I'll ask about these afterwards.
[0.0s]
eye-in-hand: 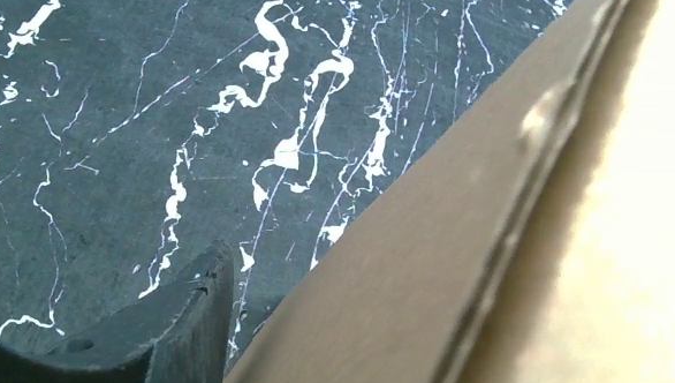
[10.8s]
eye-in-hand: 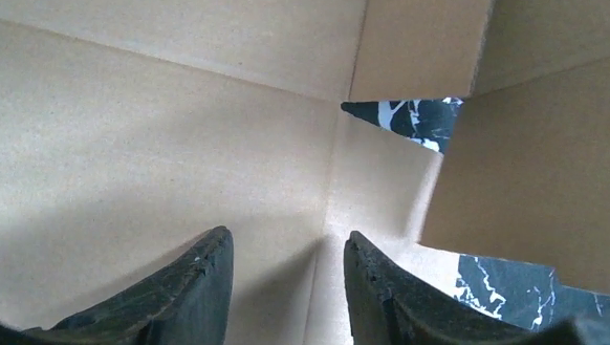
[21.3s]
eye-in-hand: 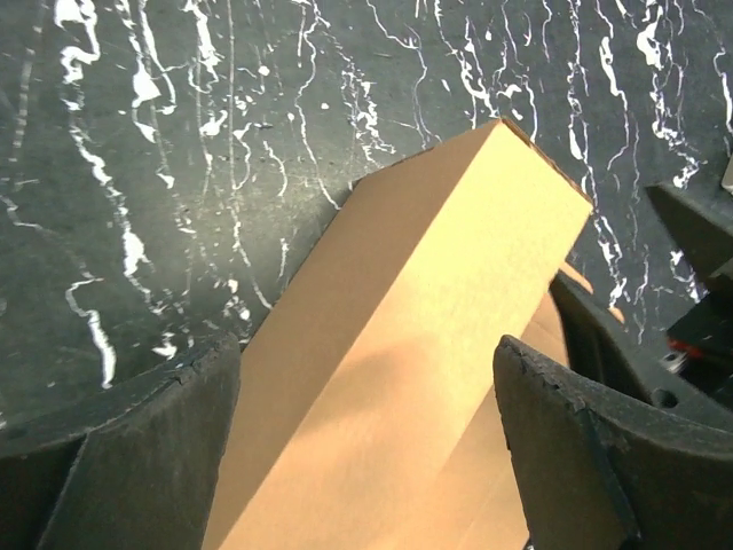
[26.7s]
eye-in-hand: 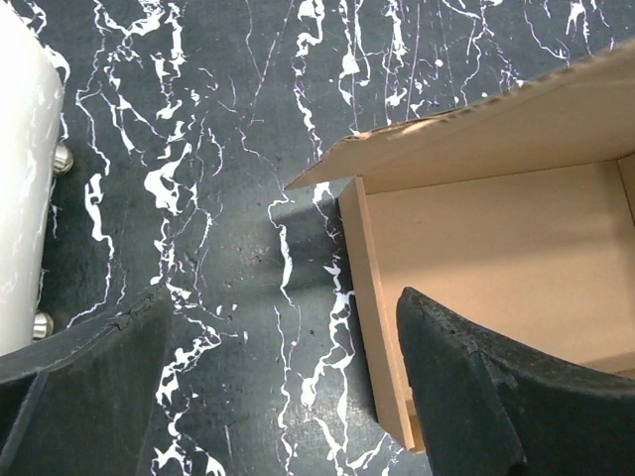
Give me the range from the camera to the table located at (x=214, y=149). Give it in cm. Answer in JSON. {"result_cm": 34.1}
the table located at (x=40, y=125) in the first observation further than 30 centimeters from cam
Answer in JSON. {"result": false}
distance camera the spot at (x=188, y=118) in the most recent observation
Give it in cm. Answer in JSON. {"result_cm": 34.1}
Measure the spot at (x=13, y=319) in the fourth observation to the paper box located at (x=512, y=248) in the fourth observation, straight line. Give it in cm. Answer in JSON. {"result_cm": 35.6}
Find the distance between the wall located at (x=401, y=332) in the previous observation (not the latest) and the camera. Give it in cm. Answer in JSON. {"result_cm": 19.1}
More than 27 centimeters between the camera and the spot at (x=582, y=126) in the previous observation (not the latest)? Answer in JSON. {"result": true}
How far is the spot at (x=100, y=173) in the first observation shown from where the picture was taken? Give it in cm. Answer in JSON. {"result_cm": 21.3}
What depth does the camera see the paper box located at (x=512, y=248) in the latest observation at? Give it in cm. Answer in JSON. {"result_cm": 36.8}
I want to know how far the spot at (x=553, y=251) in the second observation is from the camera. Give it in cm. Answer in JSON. {"result_cm": 11.6}
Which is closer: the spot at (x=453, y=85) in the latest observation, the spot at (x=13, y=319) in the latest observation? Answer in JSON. {"result": "spot at (x=13, y=319) in the latest observation"}
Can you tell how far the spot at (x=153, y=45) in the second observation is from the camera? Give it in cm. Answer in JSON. {"result_cm": 14.2}
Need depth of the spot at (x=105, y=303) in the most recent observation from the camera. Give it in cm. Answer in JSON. {"result_cm": 31.0}
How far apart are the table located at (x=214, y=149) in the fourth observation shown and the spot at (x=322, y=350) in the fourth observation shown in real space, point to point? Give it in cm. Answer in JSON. {"result_cm": 18.0}
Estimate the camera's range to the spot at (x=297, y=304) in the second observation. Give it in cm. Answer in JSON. {"result_cm": 15.8}
